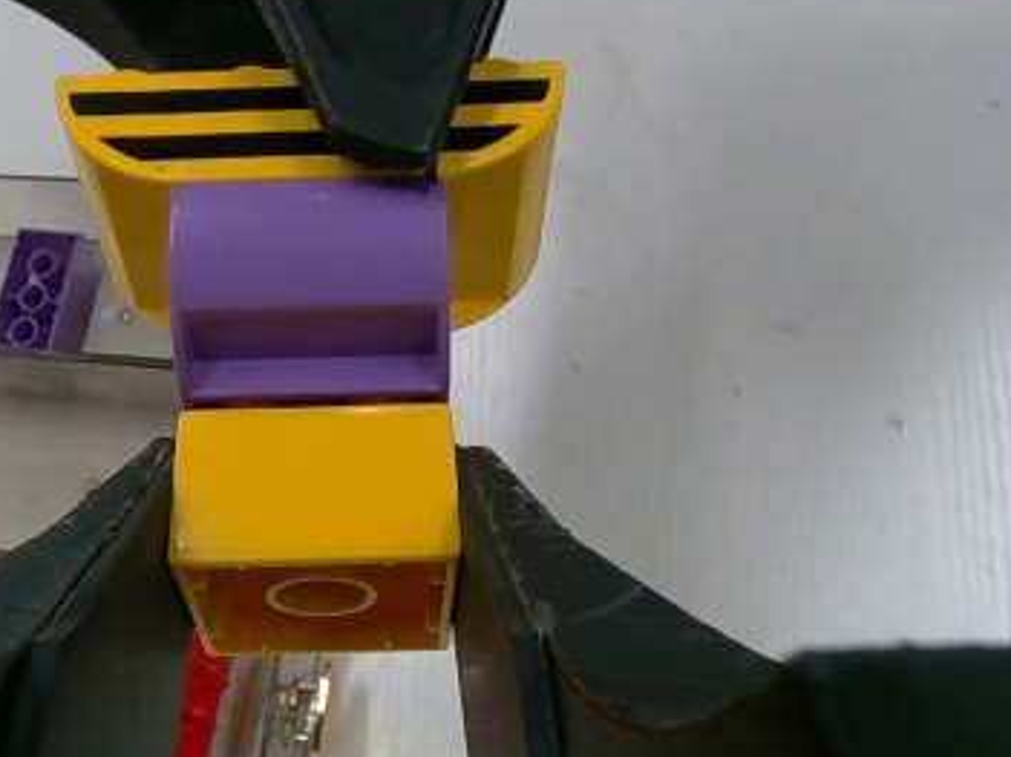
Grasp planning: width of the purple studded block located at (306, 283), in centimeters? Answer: 3.0 centimeters
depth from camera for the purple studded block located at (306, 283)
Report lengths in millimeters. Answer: 120 millimeters
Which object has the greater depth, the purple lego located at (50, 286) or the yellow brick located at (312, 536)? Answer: the purple lego
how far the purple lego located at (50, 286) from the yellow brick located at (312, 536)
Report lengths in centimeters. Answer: 40.6 centimeters
